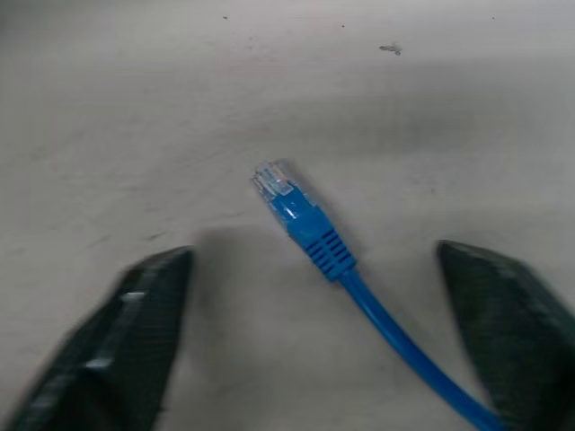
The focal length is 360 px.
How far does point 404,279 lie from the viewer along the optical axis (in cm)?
10.1

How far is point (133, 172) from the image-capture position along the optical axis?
0.390 ft

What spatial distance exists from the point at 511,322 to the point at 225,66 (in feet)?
0.42

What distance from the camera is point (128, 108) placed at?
131mm

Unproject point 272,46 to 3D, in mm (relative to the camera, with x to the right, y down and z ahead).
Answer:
(-4, -70, 145)

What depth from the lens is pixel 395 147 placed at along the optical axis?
121mm

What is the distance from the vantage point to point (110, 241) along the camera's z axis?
107mm

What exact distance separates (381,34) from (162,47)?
3.60 inches

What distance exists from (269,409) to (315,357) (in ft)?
0.06

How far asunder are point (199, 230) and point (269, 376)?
0.05 m

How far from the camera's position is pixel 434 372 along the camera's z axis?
87mm

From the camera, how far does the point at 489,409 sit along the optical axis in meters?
0.09

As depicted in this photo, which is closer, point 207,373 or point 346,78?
point 207,373

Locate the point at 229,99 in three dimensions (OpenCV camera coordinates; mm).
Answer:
(-20, -44, 133)

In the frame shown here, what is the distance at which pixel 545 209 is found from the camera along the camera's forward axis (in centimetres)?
10.9

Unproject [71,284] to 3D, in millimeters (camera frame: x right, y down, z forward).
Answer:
(-61, 20, 101)

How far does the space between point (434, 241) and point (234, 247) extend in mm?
60

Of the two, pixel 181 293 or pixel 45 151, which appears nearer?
pixel 181 293

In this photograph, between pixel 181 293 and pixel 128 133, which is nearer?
pixel 181 293

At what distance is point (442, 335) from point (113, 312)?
3.19 inches

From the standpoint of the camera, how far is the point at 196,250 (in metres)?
0.11
